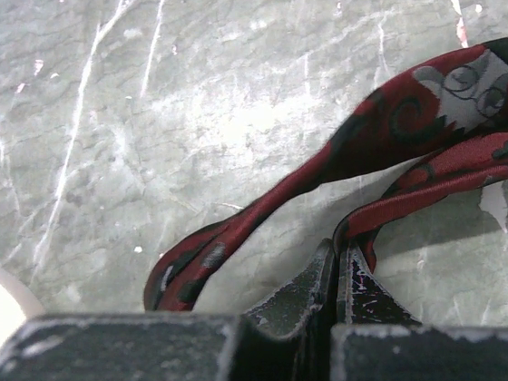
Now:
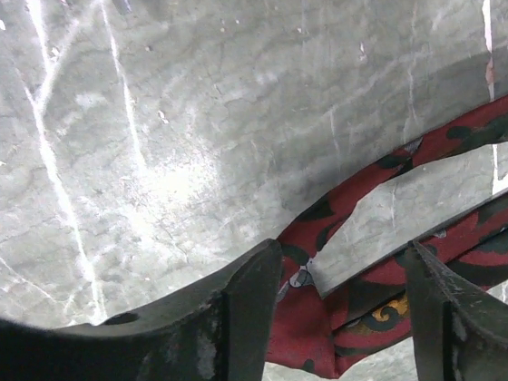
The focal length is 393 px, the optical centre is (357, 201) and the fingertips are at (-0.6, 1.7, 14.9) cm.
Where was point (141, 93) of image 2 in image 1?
[167, 31]
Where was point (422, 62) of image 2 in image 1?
[392, 18]
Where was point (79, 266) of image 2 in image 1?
[56, 179]
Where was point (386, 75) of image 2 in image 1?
[358, 28]
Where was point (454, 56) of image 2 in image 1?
[422, 15]
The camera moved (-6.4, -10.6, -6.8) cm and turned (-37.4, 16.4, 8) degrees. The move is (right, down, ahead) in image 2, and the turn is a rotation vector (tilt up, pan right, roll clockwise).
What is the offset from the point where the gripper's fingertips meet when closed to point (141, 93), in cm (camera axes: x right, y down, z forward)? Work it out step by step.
Match in image 1: (167, 31)
Lens distortion: small
Corrected for the turn = (167, 31) rotated by (37.4, -16.4, -8) degrees = (-441, -629)
Parallax in y = -629 - 93 = -722 px
Pixels from centre = -629 - 201 = -830 px
Depth = (focal length * move down - pixels from centre * move ahead) / parallax = (393 * (-10.6) - (-830) * (-6.8)) / (-722) = (-4165.8 - 5644) / (-722) = -9809.8 / (-722) = 13.6 cm
Right of the camera = (x - centre x) * depth / focal length = (141 - 357) * 13.6 / 393 = -7.5 cm
Down from the camera = (y - centre y) * depth / focal length = (93 - 201) * 13.6 / 393 = -3.7 cm
From the fingertips = (right, down, depth) - fingertips = (-7.5, -3.7, 13.6) - (-0.6, 1.7, 14.9) = (-6.9, -5.4, -1.3) cm
Between the fingers? no
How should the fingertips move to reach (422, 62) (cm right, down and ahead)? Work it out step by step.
Match in image 1: (392, 18)
Lens distortion: small
Corrected for the turn = (392, 18) rotated by (37.4, -16.4, -8) degrees = (166, -572)
Parallax in y = -572 - 62 = -634 px
Pixels from centre = -572 - 201 = -773 px
Depth = (focal length * move down - pixels from centre * move ahead) / parallax = (393 * (-10.6) - (-773) * (-6.8)) / (-634) = (-4165.8 - 5256.4) / (-634) = -9422.2 / (-634) = 14.9 cm
Right of the camera = (x - centre x) * depth / focal length = (422 - 357) * 14.9 / 393 = 2.5 cm
Down from the camera = (y - centre y) * depth / focal length = (62 - 201) * 14.9 / 393 = -5.3 cm
From the fingertips = (right, down, depth) - fingertips = (2.5, -5.3, 14.9) - (-0.6, 1.7, 14.9) = (3.1, -7.0, 0.0) cm
Between the fingers? no
